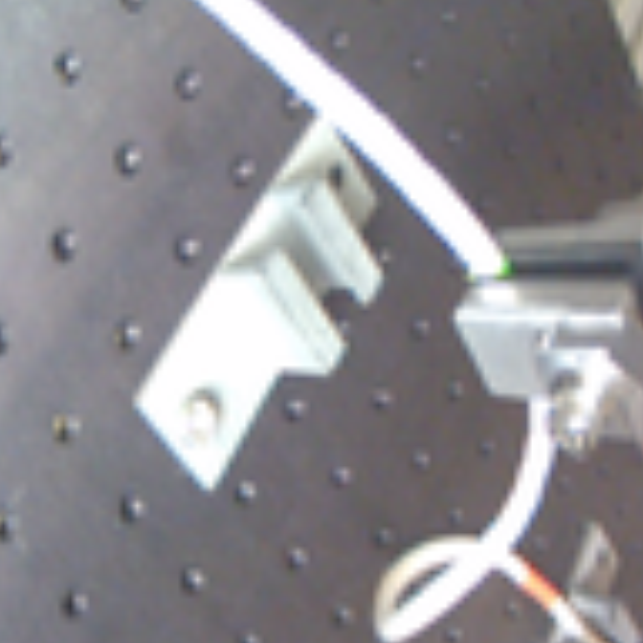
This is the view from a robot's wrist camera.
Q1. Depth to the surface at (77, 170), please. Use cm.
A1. about 17.4 cm

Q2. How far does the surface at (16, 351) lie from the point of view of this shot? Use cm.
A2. about 16.5 cm

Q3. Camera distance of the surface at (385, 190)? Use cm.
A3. about 23.6 cm

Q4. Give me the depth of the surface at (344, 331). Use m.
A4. about 0.226 m

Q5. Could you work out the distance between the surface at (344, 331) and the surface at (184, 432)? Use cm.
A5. about 6.3 cm

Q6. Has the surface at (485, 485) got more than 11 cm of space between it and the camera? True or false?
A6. true

